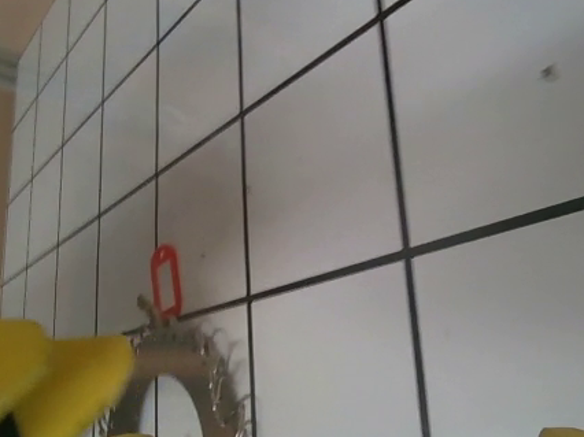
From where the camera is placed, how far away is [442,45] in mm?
197

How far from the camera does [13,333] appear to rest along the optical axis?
161 millimetres

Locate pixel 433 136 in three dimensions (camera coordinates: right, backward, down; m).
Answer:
(0.051, -0.193, -0.029)

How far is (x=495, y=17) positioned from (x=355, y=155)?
0.073m

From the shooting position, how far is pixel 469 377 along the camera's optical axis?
166 mm

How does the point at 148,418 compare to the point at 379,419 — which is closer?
the point at 379,419

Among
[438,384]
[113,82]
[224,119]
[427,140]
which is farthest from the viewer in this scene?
[113,82]

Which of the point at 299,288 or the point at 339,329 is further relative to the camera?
the point at 299,288

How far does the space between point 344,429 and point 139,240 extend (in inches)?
8.79

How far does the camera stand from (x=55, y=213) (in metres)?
0.537

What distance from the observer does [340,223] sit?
0.734 feet

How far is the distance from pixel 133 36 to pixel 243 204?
0.746 ft

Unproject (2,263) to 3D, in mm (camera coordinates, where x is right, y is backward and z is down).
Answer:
(-351, -680, 56)

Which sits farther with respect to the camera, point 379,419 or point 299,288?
point 299,288

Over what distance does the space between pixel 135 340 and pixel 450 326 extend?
24.6 centimetres

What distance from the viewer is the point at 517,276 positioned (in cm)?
15.9

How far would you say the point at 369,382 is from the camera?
0.198m

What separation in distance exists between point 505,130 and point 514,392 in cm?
8.2

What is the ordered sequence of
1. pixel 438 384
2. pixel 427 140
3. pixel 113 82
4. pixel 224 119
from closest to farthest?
pixel 438 384 → pixel 427 140 → pixel 224 119 → pixel 113 82

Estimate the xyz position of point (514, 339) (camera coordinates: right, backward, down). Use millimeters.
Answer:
(67, -156, 36)

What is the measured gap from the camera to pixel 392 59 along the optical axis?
21.6 cm

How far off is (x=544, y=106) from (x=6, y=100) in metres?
0.818

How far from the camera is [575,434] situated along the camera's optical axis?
7.8 centimetres
